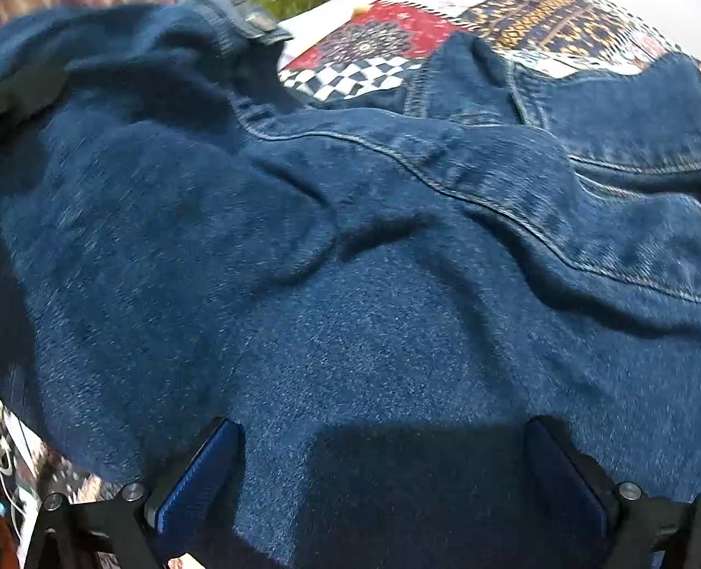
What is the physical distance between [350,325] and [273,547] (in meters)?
0.08

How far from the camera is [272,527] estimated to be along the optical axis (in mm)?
89

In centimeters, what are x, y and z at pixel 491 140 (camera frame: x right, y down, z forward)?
(5.2, -5.6, 11.1)

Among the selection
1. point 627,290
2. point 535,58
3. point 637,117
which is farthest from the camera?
point 535,58

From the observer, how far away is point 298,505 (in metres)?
0.09

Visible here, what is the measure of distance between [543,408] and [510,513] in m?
0.04

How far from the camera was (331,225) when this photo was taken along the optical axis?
128mm

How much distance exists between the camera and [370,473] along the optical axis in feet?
0.31

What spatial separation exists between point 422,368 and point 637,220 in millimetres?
99

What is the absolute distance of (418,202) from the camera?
4.61 inches

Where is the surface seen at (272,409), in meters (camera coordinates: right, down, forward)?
(-0.027, 0.042, 0.108)

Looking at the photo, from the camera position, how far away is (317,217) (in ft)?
0.42

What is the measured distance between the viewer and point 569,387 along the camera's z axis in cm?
8.7

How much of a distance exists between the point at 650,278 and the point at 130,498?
0.547 feet

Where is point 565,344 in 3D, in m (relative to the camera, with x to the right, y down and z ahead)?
(0.069, 0.018, 0.091)

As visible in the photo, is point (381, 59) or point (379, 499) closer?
point (379, 499)

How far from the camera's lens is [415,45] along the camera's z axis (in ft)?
1.07

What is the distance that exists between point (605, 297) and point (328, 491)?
110 millimetres

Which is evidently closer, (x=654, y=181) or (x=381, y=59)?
(x=654, y=181)

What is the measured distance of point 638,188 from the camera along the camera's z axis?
3.90 inches

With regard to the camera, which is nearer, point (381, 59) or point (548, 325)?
point (548, 325)

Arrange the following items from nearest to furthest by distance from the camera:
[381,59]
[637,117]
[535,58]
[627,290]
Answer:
[627,290]
[637,117]
[535,58]
[381,59]

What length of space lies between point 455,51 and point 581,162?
0.386 ft
